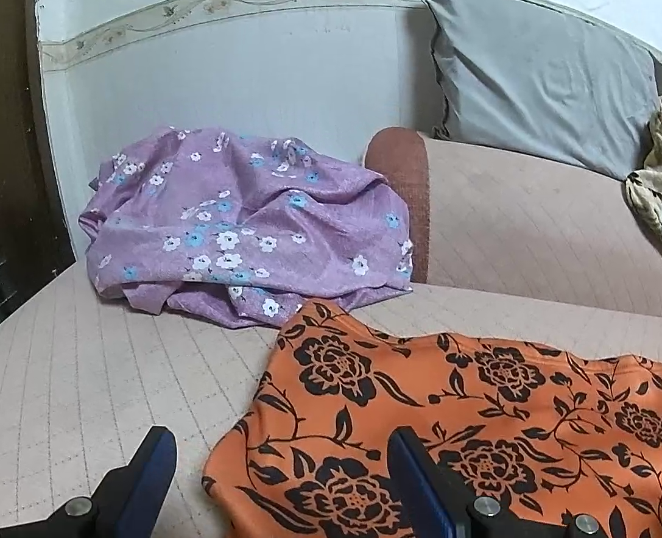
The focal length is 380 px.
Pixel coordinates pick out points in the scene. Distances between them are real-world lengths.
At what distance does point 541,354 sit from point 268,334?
0.985 feet

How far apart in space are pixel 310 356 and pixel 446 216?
1.160 ft

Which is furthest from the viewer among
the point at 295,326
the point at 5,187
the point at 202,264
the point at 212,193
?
the point at 5,187

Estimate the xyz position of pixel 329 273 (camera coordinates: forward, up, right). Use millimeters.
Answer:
(466, -6, -2)

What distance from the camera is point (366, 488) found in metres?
0.204

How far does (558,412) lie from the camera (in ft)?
0.907

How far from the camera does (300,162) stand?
55.9 centimetres

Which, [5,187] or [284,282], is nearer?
[284,282]

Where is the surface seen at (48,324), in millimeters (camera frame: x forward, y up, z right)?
(405, -61, -387)

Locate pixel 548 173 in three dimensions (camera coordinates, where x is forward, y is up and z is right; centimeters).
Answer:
(57.2, 18.4, 38.7)

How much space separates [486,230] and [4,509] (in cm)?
67.2

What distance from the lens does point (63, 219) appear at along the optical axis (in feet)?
2.807

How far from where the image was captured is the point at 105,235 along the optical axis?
475 millimetres

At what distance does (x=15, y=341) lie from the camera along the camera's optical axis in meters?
0.364

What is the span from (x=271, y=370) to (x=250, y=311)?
129 mm

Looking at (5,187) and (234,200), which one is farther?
(5,187)

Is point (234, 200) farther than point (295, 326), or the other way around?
point (234, 200)

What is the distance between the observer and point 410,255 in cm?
54.1

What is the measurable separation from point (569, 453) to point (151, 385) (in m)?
0.377

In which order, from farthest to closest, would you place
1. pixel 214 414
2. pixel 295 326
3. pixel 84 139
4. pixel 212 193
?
pixel 84 139, pixel 212 193, pixel 295 326, pixel 214 414

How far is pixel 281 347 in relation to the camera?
0.317 metres

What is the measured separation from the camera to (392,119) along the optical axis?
78.1 cm

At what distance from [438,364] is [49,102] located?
1103 millimetres
